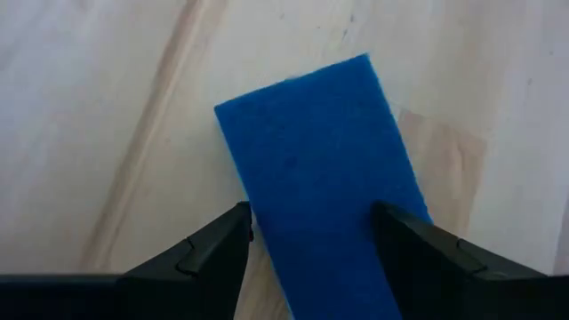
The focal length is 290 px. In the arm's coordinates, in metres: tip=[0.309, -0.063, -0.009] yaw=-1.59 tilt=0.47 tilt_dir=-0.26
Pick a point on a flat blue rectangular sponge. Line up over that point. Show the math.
Flat blue rectangular sponge: pixel (322, 182)
Where the gripper would land: (313, 213)
Offset right in the picture ≈ 0.003 m
Offset up in the picture ≈ 0.012 m
Picture right, in the arm's axes = (cos(yaw), sin(yaw)) = (cos(-1.59), sin(-1.59)) = (-0.019, -1.000)
Picture up, in the arm's axes = (-sin(yaw), cos(yaw)) = (1.000, -0.019)
Move = offset right × picture right + offset up × picture up = 0.003 × (-0.019, -1.000) + 0.012 × (1.000, -0.019) = (0.012, -0.003) m
New position = tip + move = (0.309, -0.063) + (0.012, -0.003) = (0.321, -0.066) m
Distance to move = √(0.012² + (-0.003)²) = 0.012 m
Lined up to begin with (within 0.02 m)? 0.012 < 0.02, so yes
